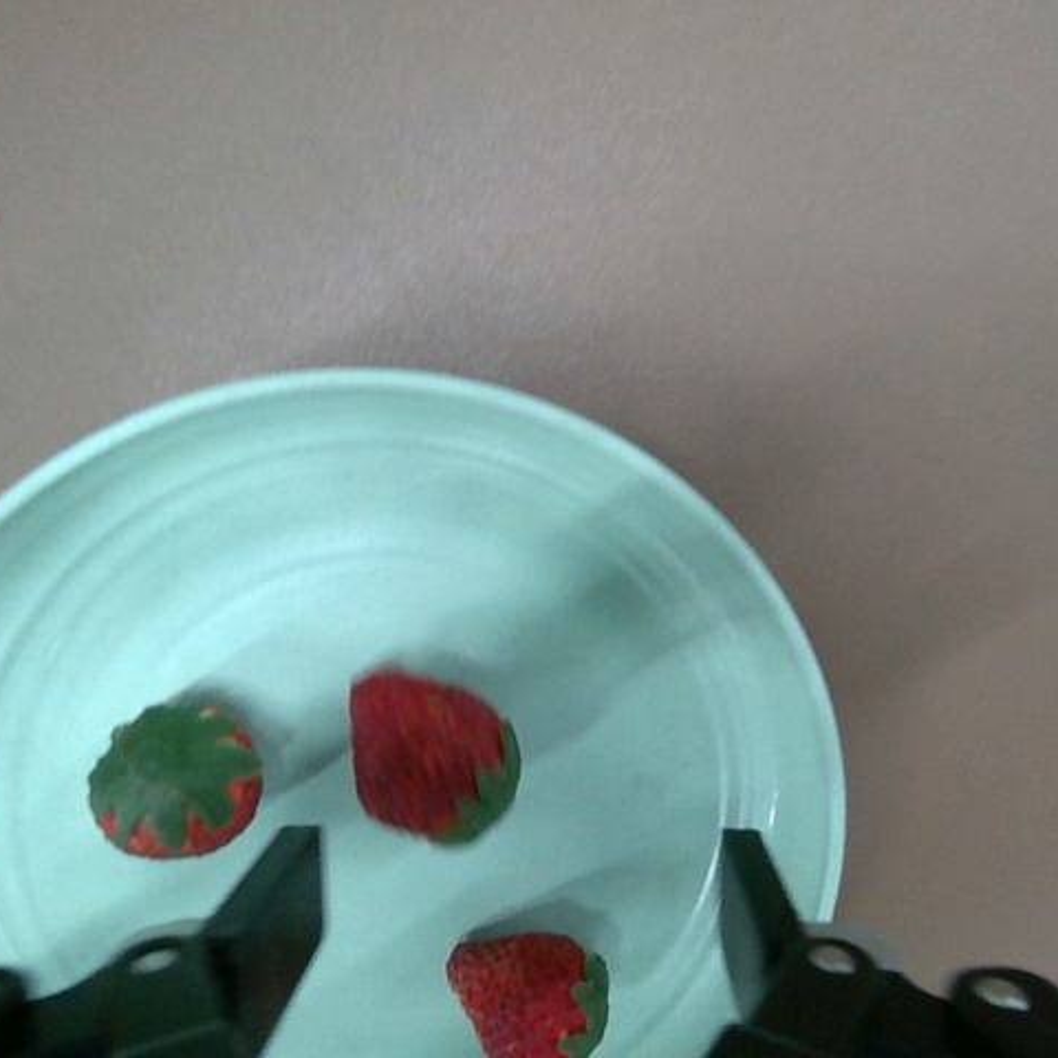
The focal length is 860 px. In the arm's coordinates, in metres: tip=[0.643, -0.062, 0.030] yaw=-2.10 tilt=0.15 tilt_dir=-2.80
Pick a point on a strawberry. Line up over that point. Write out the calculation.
Strawberry: at (433, 750)
Where the gripper would land: (516, 806)
Error right in the image ≈ -0.017 m
Error up in the image ≈ 0.015 m
Image right, in the arm's axes = (cos(yaw), sin(yaw)) = (cos(-2.10), sin(-2.10)) = (-0.505, -0.863)
Image up, in the arm's axes = (-sin(yaw), cos(yaw)) = (0.863, -0.505)
Move = error right × image right + error up × image up = -0.017 × (-0.505, -0.863) + 0.015 × (0.863, -0.505) = (0.022, 0.007) m
Target = tip + move = (0.643, -0.062) + (0.022, 0.007) = (0.665, -0.055) m
Length of the move = √(0.022² + 0.007²) = 0.023 m
Lined up before moving (within 0.02 m)? 0.023 ≥ 0.02, so no
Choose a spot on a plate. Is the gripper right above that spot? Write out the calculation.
Plate: at (272, 538)
Where the gripper would land: (516, 806)
Error right in the image ≈ -0.049 m
Error up in the image ≈ 0.060 m
Image right, in the arm's axes = (cos(yaw), sin(yaw)) = (cos(-2.10), sin(-2.10)) = (-0.505, -0.863)
Image up, in the arm's axes = (-sin(yaw), cos(yaw)) = (0.863, -0.505)
Move = error right × image right + error up × image up = -0.049 × (-0.505, -0.863) + 0.060 × (0.863, -0.505) = (0.077, 0.012) m
Target = tip + move = (0.643, -0.062) + (0.077, 0.012) = (0.720, -0.050) m
Length of the move = √(0.077² + 0.012²) = 0.078 m
Lined up (within 0.02 m)? 0.078 ≥ 0.02, so no
